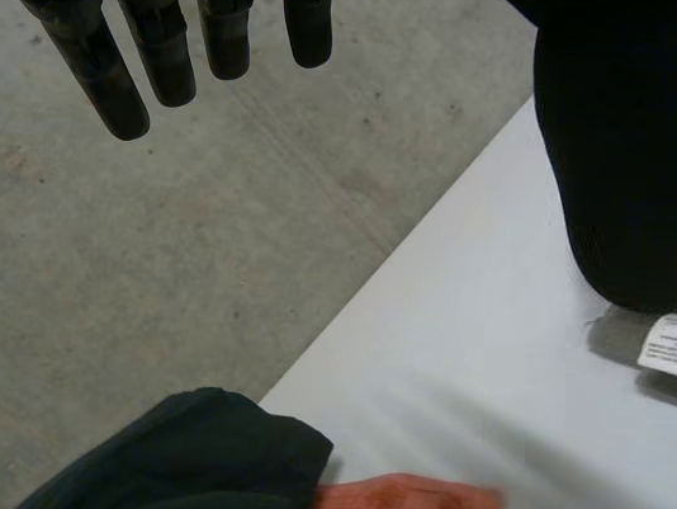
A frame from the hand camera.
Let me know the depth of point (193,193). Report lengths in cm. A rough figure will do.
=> About 61 centimetres
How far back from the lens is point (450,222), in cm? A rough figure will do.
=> About 62 centimetres
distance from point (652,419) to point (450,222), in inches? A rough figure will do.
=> About 15 inches
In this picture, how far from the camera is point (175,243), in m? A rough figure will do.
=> About 0.61 metres
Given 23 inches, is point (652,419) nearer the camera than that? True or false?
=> True
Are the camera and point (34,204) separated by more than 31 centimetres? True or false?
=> True
